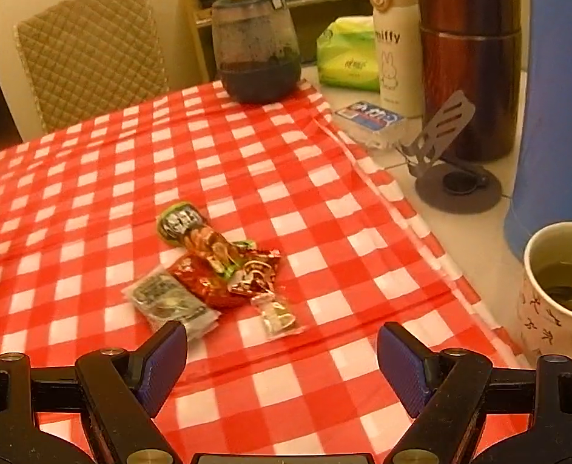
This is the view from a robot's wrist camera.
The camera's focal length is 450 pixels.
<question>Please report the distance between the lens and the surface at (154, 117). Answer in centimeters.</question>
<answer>Approximately 69.8 centimeters</answer>
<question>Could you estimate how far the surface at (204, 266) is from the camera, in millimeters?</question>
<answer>Approximately 379 millimeters</answer>
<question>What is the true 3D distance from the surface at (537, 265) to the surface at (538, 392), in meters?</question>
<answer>Approximately 0.231 meters</answer>
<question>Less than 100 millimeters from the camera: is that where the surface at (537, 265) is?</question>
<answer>No</answer>
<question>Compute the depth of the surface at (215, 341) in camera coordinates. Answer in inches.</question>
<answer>Approximately 13.0 inches</answer>
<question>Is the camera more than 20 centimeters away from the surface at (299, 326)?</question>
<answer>Yes</answer>
